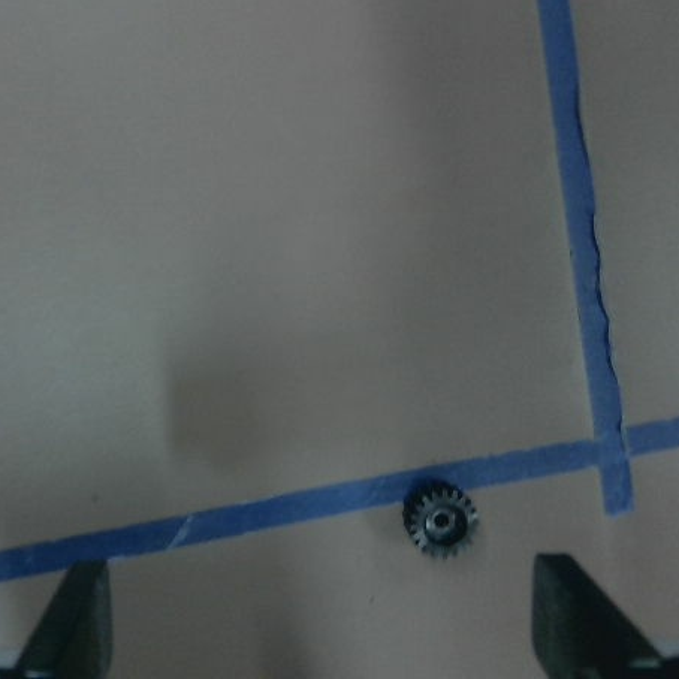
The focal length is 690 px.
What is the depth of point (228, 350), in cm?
21.5
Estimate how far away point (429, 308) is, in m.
0.216
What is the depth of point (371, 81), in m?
0.210
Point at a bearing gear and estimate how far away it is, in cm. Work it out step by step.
Pixel: (440, 515)
Edge pixels: (412, 492), (467, 547)
Size in the image = sqrt((467 - 412)^2 + (547 - 492)^2) = 78 px
Actual size: about 2.5 cm
Depth = focal length * actual size / size in the image = 690 * 2.5 / 78 = 22.1 cm
